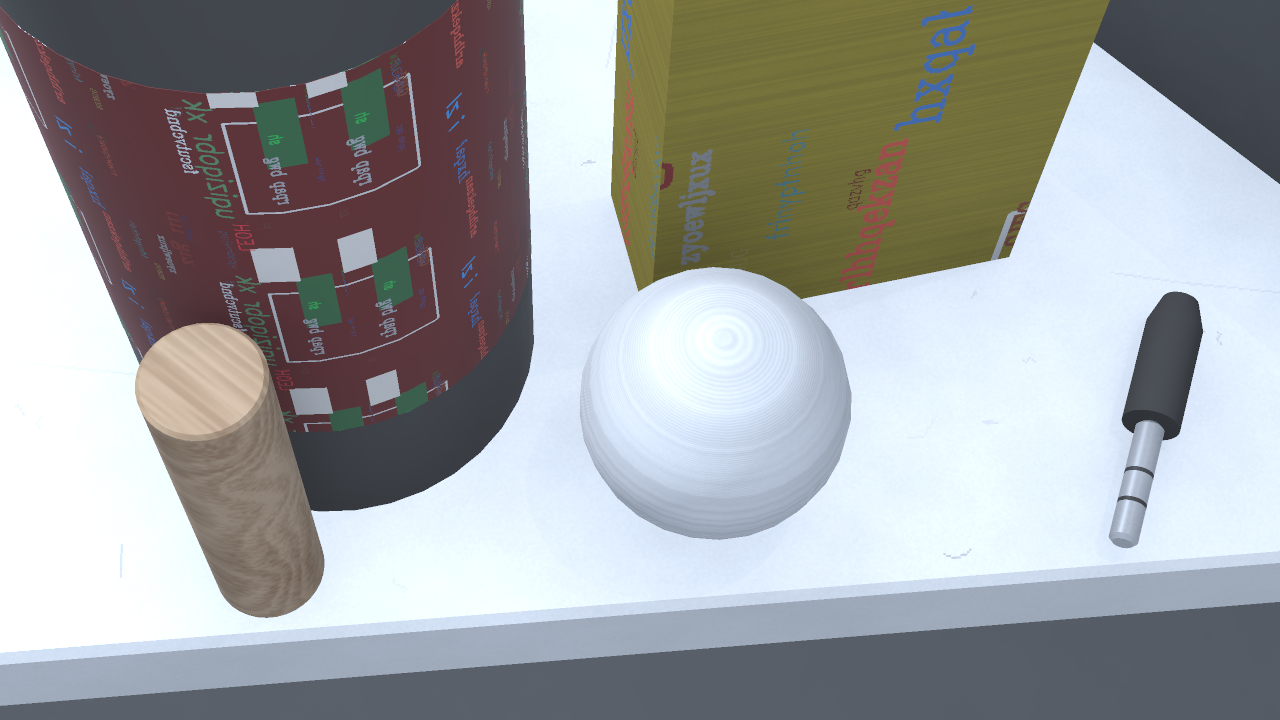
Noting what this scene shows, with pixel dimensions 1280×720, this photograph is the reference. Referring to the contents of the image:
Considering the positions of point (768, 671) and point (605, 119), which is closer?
point (605, 119)

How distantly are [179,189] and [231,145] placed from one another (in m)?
0.018

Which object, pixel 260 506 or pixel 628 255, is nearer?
pixel 260 506

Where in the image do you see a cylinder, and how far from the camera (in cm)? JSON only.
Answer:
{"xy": [232, 465], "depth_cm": 34.3}

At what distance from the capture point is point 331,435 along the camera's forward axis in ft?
1.276

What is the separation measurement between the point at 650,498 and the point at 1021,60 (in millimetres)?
114

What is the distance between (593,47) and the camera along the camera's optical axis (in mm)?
483

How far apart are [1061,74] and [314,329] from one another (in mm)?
159

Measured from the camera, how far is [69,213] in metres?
0.455

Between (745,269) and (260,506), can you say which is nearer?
(260,506)

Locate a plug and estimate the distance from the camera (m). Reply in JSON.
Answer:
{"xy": [1155, 404], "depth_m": 0.426}

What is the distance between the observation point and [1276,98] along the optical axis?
0.452m

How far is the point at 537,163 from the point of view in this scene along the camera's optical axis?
466 millimetres

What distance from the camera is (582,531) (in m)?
0.422

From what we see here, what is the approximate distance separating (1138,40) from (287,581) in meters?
0.243

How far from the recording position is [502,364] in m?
0.409

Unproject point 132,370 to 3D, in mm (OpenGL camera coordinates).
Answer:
(-114, -2, -436)

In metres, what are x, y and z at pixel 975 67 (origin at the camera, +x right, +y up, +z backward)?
(0.066, 0.058, -0.381)

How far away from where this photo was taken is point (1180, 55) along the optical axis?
1.533 ft
